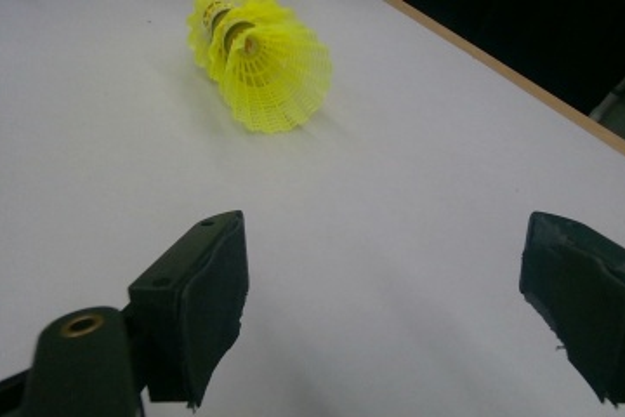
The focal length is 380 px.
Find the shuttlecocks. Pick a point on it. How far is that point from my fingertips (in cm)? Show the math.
Where the fingertips would meet: pixel (381, 230), depth ≈ 11.2 cm
Shuttlecocks: pixel (263, 66), depth ≈ 24.0 cm
Forward = object depth − fingertip depth = 24.0 − 11.2 = 12.8 cm
Right of the fingertips ≈ -6.5 cm
Down from the fingertips ≈ -9.7 cm
Straight-line distance = √(forward² + right² + down²) = √(12.8² + (-6.5)² + (-9.7)²) = 17.3 cm
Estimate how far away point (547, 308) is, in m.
0.087
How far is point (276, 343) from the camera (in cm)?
14.7
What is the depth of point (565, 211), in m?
0.265
